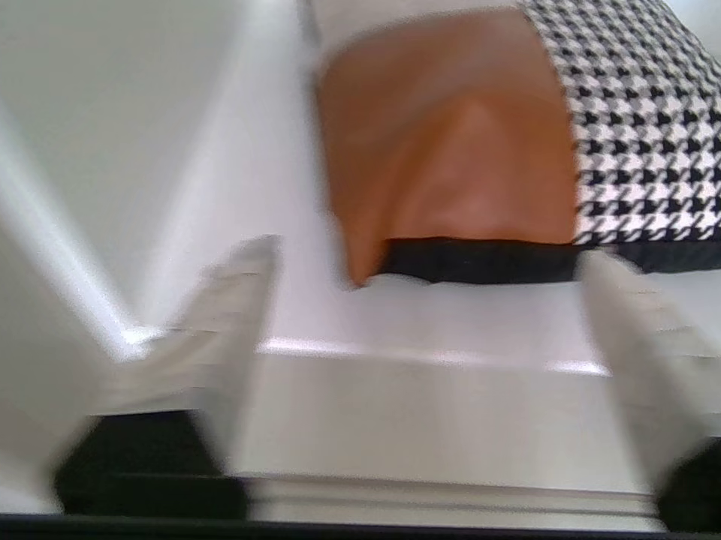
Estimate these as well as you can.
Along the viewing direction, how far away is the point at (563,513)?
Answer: 0.72 meters
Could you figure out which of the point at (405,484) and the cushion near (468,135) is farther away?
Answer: the point at (405,484)
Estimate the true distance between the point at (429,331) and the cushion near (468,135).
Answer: 0.14 meters
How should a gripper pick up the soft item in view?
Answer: Pinch a loose edge or fold gently and lift slowly so the material isn't damaged.
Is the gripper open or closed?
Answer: It is open
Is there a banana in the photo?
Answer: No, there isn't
